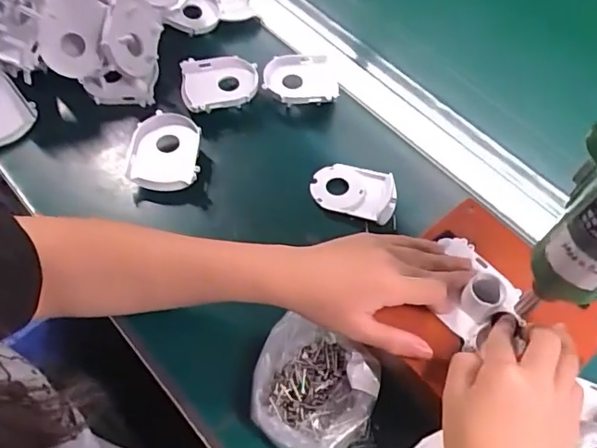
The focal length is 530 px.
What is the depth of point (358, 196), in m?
0.528
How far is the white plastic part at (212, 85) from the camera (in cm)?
58.4
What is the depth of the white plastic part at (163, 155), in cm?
53.2
